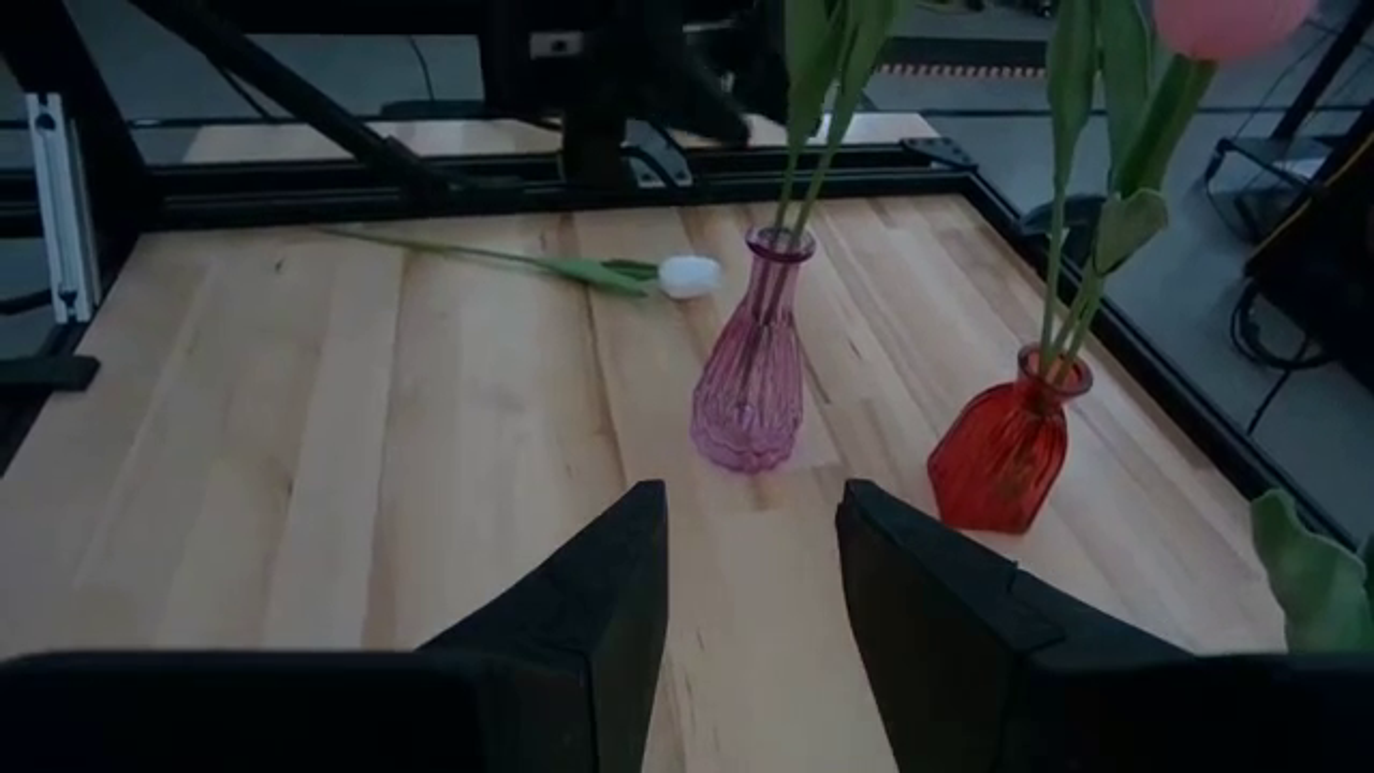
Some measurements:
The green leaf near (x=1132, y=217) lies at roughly 22 centimeters from the camera.
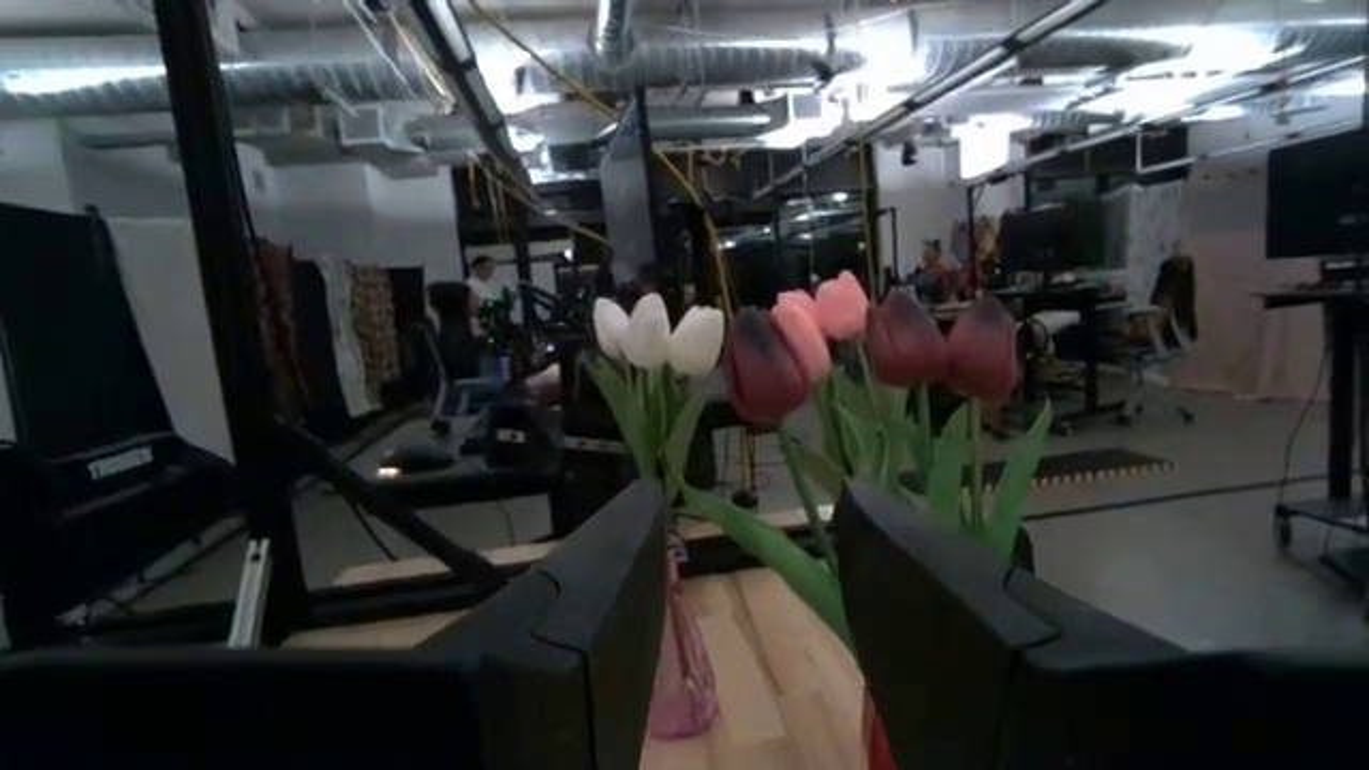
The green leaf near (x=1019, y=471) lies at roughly 29 centimeters from the camera.
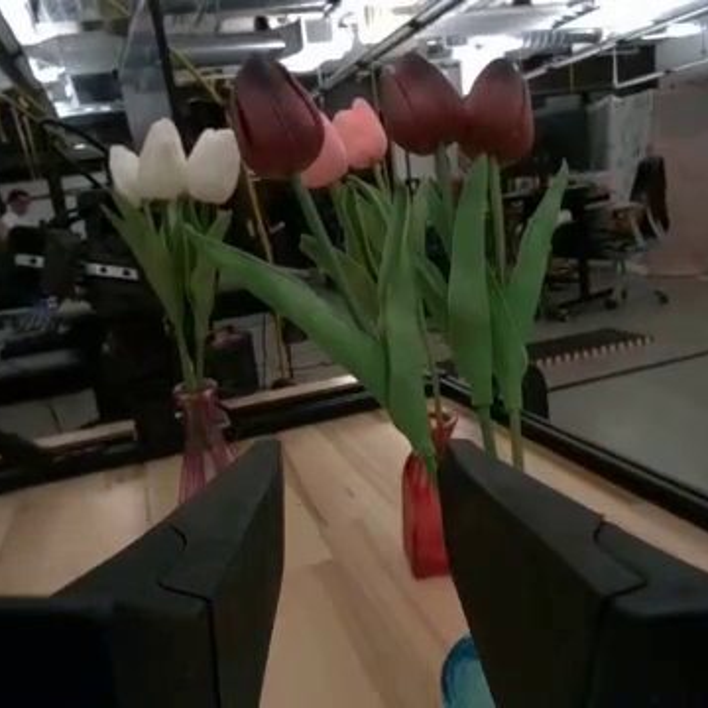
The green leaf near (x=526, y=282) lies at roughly 26 centimeters from the camera.
